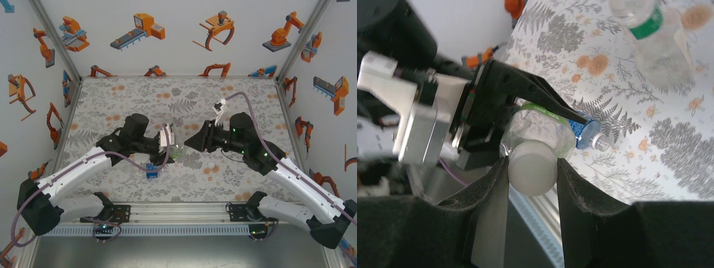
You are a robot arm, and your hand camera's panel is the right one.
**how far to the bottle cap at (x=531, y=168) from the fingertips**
0.013 m

